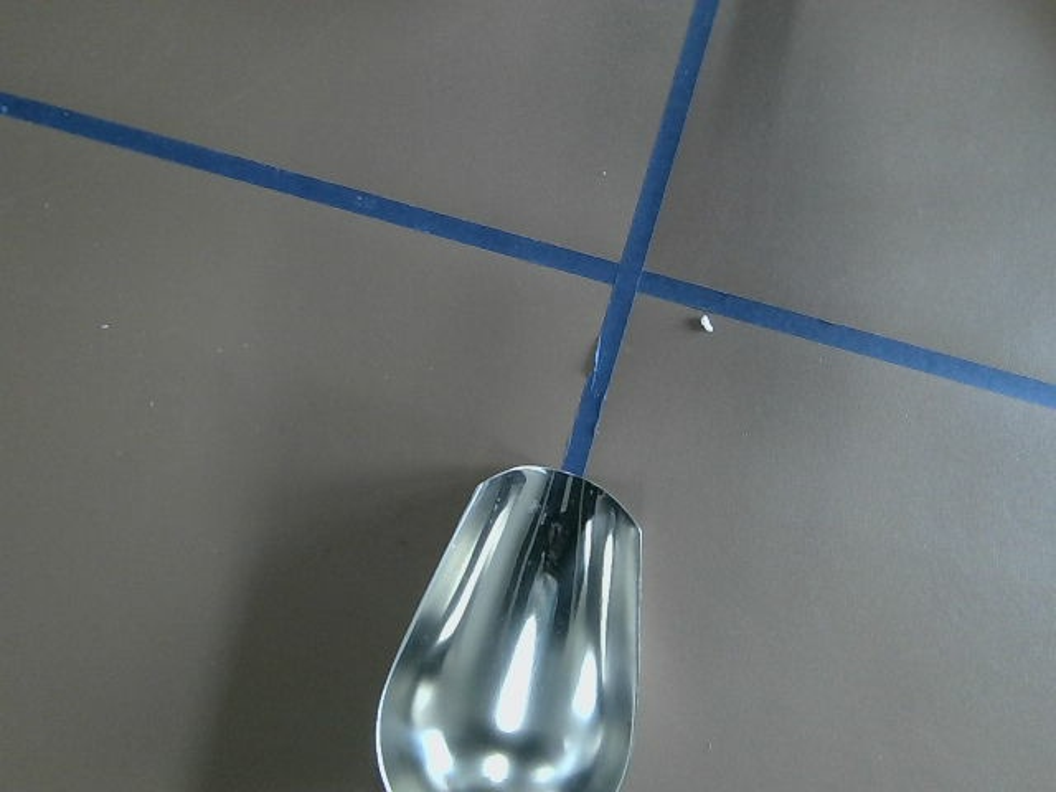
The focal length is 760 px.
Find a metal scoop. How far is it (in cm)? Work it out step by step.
Location: (512, 688)
Opposite edges: (410, 628), (638, 633)
Span in the image = sqrt((638 - 410)^2 + (633 - 628)^2) = 228 px
Physical span: about 9.3 cm
Depth = focal length * physical span / span in the image = 760 * 9.3 / 228 = 31.0 cm
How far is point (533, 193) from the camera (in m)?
0.335
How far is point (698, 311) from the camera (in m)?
0.332
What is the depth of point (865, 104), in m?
0.335
